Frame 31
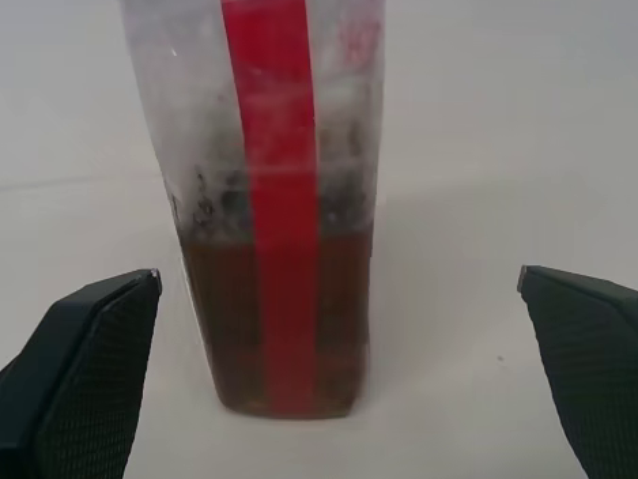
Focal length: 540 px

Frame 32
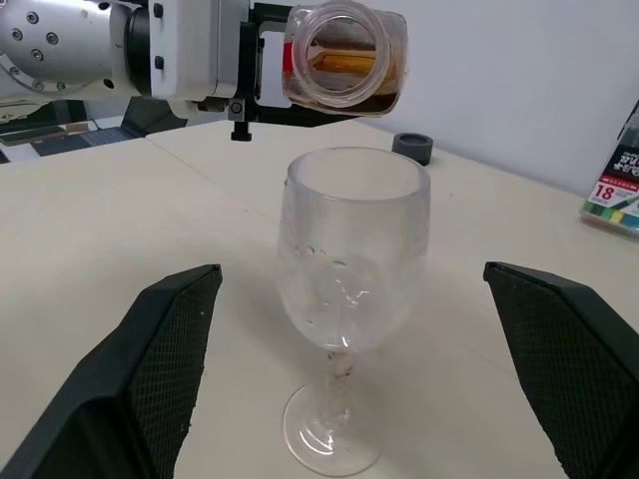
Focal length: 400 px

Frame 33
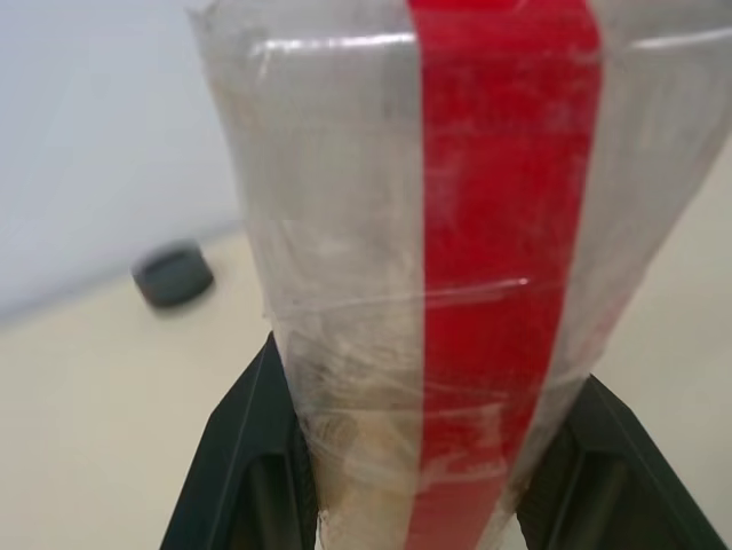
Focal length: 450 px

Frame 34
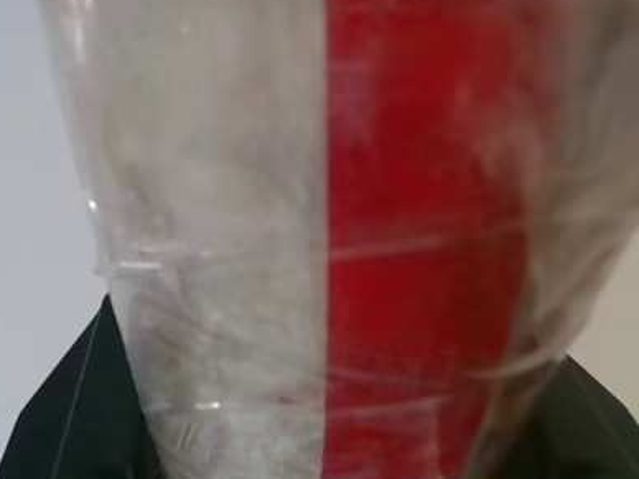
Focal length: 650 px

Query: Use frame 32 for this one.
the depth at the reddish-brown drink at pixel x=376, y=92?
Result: Around 7.2 in.
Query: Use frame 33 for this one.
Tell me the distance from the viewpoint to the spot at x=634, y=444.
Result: Somewhere near 2.5 in.
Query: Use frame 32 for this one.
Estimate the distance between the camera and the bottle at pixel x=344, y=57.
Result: I'd estimate 6.8 in.
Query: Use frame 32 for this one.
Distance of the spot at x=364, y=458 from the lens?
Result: I'd estimate 9.3 in.
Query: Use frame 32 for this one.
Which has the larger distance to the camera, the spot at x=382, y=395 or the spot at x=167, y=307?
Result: The spot at x=382, y=395 is further away.
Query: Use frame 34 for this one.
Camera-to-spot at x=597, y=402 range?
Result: I'd estimate 3.1 in.
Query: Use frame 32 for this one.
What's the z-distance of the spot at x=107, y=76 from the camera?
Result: I'd say 8.7 in.
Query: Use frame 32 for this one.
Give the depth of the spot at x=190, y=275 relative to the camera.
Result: Its depth is about 3.5 in.
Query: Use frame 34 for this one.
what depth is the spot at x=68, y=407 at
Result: Somewhere near 2.6 in.
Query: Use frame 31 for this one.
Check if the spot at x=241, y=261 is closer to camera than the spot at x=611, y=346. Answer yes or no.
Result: No
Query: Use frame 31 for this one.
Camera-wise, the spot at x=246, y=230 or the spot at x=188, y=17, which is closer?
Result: the spot at x=188, y=17
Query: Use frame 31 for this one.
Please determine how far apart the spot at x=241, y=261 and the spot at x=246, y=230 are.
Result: Close to 0.3 in.
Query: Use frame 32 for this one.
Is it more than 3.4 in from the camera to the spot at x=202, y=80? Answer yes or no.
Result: Yes
